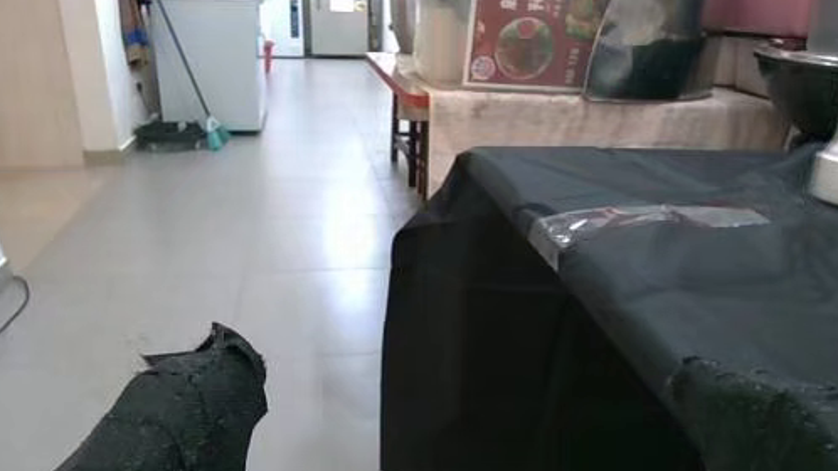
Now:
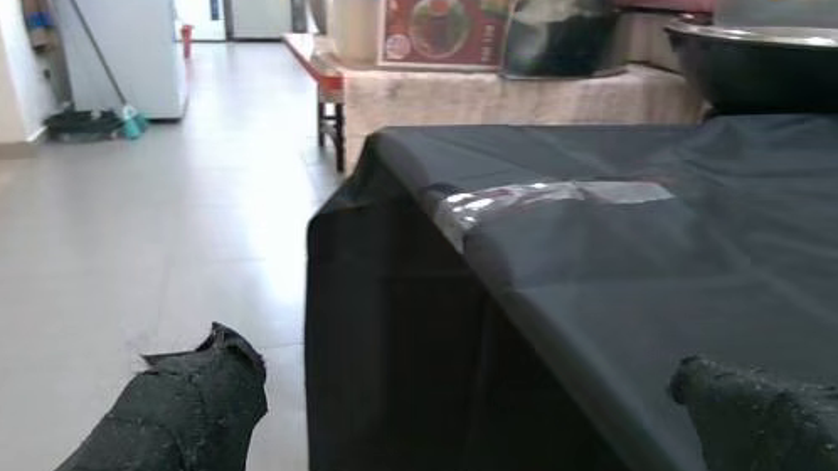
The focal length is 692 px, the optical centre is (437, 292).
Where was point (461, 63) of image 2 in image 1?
[545, 84]
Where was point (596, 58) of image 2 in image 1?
[681, 81]
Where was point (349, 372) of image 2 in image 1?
[426, 382]
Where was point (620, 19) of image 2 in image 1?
[707, 43]
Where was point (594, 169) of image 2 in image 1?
[688, 193]
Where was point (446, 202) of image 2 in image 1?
[541, 221]
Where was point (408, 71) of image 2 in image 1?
[492, 92]
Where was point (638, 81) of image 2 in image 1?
[723, 105]
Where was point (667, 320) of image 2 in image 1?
[768, 343]
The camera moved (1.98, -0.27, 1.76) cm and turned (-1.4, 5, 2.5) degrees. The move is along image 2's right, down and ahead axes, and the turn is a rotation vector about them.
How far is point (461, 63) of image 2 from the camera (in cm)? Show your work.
Same point in image 1: (545, 84)
Lens distortion: small
Without the rotation = (545, 84) rotated by (1.4, -5, -2.5) degrees = (475, 64)
Parallax in x = 475 - 461 = 14 px
Pixels from centre = 475 - 437 = 38 px
Depth = (focal length * move right - pixels from centre * move ahead) / parallax = (692 * 1.98 - 38 * 1.76) / 14 = (1370.16 - 66.88) / 14 = 1303.28 / 14 = 93.1 cm
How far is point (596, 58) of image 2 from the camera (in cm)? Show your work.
Same point in image 1: (681, 81)
Lens distortion: small
Without the rotation = (681, 81) rotated by (1.4, -5, -2.5) degrees = (607, 59)
Parallax in x = 607 - 596 = 11 px
Pixels from centre = 607 - 437 = 170 px
Depth = (focal length * move right - pixels from centre * move ahead) / parallax = (692 * 1.98 - 170 * 1.76) / 11 = (1370.16 - 299.2) / 11 = 1070.96 / 11 = 97.4 cm
